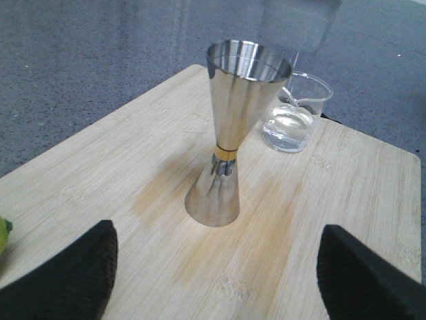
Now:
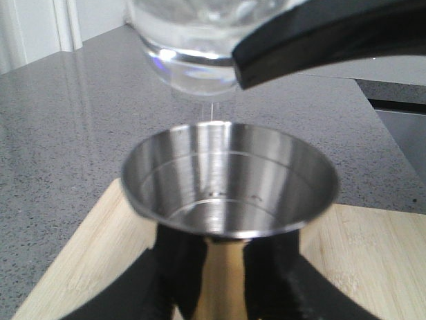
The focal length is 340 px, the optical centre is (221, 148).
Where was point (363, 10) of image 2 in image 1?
moved
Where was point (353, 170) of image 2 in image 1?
[379, 118]
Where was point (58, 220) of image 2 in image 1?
[150, 78]
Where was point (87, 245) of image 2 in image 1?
[166, 92]
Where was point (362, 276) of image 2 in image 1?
[337, 164]
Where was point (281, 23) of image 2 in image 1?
moved
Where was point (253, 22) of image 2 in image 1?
out of view
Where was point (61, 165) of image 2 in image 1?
[158, 48]
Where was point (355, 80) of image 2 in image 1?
out of view
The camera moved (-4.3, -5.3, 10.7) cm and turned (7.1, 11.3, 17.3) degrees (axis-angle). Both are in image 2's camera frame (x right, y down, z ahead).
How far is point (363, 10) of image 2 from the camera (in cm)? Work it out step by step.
Match in image 1: it moved, so can't triangulate
Estimated depth ≈ 7.3 cm
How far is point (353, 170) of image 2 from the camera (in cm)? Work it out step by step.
Match in image 1: (379, 118)
Lens distortion: small
Corrected for the turn = (379, 118) rotated by (-7.1, -11.3, -17.3) degrees = (295, 128)
Shift in x = 295 - 353 = -58 px
Pixels from centre = 295 - 221 = 74 px
Depth = (focal length × move right - pixels from centre × move ahead) / shift = (340 × (-4.3) - 74 × 10.7) / (-58) = (-1462 - 791.8) / (-58) = -2253.8 / (-58) = 38.9 cm
